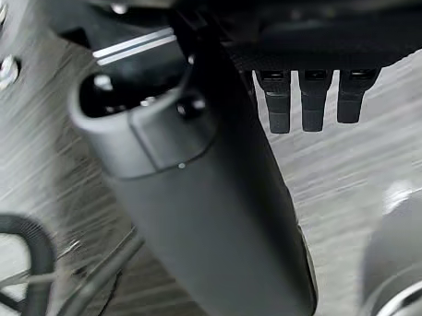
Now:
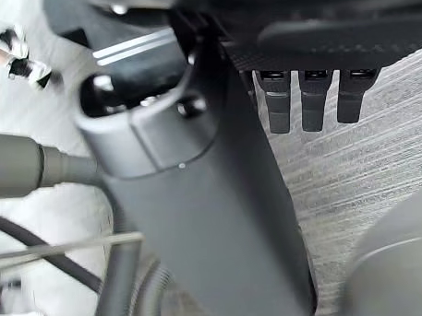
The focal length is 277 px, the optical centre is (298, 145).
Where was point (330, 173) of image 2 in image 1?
hidden
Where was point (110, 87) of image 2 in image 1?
on the gripper
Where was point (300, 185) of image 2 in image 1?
hidden
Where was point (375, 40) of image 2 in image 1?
on the gripper
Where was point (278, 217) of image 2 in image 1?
on the gripper
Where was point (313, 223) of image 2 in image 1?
hidden
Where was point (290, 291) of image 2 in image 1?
on the gripper
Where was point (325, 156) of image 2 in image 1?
hidden
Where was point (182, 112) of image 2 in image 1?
on the gripper
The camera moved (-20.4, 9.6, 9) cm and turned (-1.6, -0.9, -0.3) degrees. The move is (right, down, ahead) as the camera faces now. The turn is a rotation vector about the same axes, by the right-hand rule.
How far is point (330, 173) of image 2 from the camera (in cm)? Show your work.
Same point in image 1: hidden, so can't triangulate
Depth by eye ≈ 65.4 cm
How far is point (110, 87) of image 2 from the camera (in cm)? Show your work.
Same point in image 1: it moves with the camera, so can't triangulate
Depth by eye ≈ 5.5 cm
